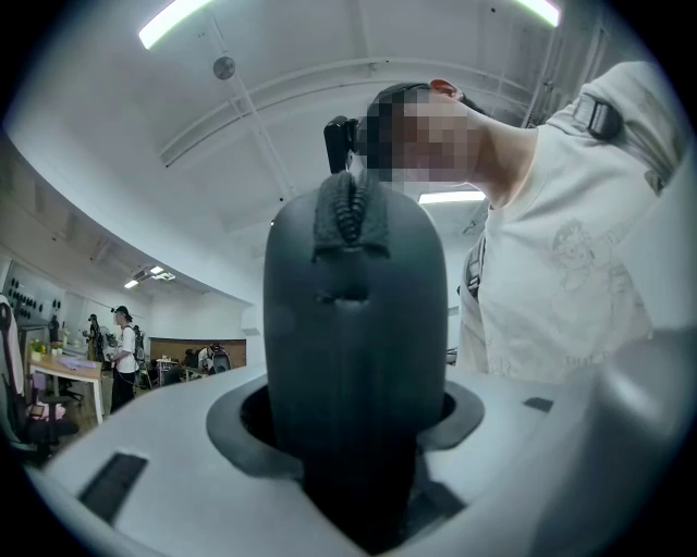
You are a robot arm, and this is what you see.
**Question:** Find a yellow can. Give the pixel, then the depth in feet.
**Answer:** I don't see the yellow can anywhere in the frame.

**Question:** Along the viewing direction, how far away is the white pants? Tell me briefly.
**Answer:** I don't see any white pants in this image.

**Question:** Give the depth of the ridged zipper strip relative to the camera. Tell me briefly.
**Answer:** Measured from the camera, the ridged zipper strip is 0.2 ft away.

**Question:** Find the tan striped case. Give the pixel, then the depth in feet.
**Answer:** I can't see the tan striped case here.

